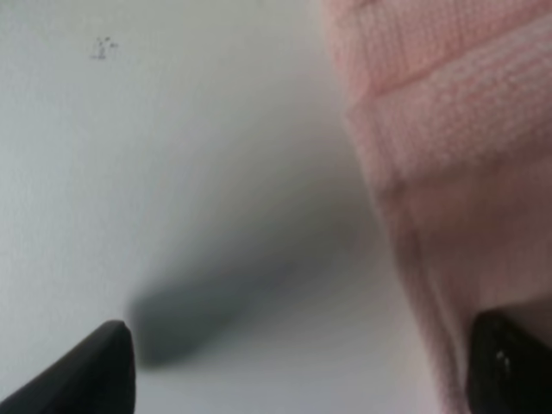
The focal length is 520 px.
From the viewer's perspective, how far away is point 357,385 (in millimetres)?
131

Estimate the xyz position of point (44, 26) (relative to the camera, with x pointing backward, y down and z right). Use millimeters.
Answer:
(-99, -35, -45)

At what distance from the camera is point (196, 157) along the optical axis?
110 millimetres

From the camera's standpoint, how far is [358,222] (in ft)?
0.378

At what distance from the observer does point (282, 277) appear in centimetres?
12.0

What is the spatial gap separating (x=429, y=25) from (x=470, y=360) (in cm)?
7.4

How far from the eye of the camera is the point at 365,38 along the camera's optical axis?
0.103 metres

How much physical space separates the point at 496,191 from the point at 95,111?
0.273ft

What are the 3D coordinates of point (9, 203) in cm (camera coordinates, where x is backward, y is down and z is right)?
(-11.3, -0.1, -5.8)

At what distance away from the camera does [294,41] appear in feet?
0.333

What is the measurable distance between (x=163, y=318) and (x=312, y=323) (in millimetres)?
35

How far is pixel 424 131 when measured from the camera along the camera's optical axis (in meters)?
0.106

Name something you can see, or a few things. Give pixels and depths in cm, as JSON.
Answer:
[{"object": "pink towel", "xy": [457, 155], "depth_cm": 10.7}]

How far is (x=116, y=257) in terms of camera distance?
118 millimetres

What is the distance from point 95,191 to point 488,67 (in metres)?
0.084
